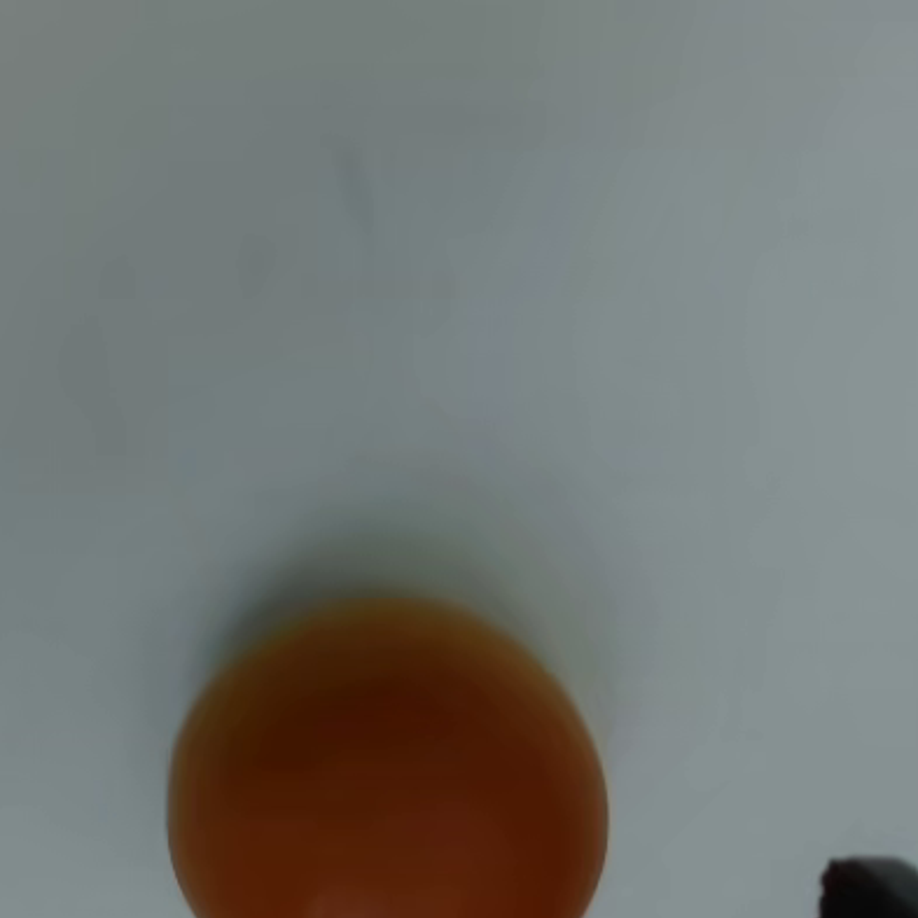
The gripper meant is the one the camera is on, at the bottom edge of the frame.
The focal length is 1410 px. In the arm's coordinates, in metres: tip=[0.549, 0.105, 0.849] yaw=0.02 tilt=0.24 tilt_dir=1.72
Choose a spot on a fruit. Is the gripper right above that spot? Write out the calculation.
Fruit: pixel (386, 807)
Where the gripper would land: (368, 673)
Error right in the picture ≈ 0.003 m
Error up in the picture ≈ -0.018 m
Picture right, in the arm's axes = (cos(yaw), sin(yaw)) = (cos(0.02), sin(0.02)) = (1.000, 0.020)
Picture up, in the arm's axes = (-sin(yaw), cos(yaw)) = (-0.020, 1.000)
Move = error right × picture right + error up × picture up = 0.003 × (1.000, 0.020) + (-0.018) × (-0.020, 1.000) = (0.003, -0.018) m
Goal = tip + move = (0.549, 0.105) + (0.003, -0.018) = (0.552, 0.087) m
Distance to move = √(0.003² + (-0.018)²) = 0.018 m
Lined up (within 0.02 m)? 0.018 < 0.02, so yes
